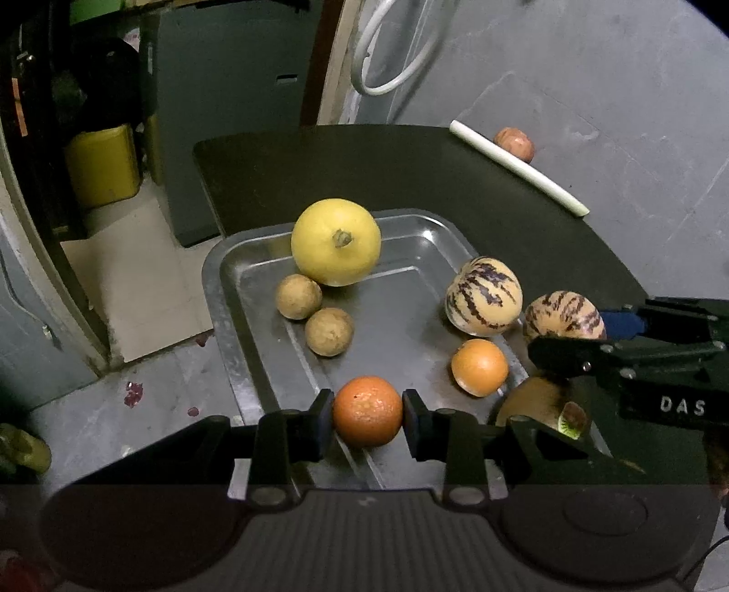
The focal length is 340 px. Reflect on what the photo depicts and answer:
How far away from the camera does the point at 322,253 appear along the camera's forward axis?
183mm

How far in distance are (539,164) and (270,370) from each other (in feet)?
1.700

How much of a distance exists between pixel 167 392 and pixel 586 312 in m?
1.007

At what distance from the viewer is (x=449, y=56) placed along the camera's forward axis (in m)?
0.503

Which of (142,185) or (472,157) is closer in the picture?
(472,157)

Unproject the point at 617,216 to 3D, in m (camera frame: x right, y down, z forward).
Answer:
(0.367, -0.146, 0.387)

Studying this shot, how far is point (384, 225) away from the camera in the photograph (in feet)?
0.879

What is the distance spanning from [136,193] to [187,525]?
170.0 cm

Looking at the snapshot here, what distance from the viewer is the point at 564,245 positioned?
1.195 feet

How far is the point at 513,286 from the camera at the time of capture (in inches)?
8.09

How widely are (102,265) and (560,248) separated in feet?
4.605

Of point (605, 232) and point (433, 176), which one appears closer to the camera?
point (433, 176)

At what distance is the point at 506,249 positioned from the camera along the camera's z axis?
314mm

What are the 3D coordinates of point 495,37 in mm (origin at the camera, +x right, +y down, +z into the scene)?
(219, -482, 407)

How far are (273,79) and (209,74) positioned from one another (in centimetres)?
20.9

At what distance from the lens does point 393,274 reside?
252 mm

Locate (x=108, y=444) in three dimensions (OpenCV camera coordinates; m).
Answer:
(-0.736, 0.364, 0.689)

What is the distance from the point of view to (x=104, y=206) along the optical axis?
115.1 cm

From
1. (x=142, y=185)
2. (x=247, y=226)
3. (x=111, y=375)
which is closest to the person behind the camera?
(x=247, y=226)

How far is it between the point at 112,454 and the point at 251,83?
1.142m

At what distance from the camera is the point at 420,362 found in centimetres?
21.3

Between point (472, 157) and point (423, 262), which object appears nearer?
point (423, 262)

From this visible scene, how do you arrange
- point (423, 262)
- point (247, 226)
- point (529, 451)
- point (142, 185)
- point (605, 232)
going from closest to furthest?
point (529, 451) → point (247, 226) → point (423, 262) → point (605, 232) → point (142, 185)
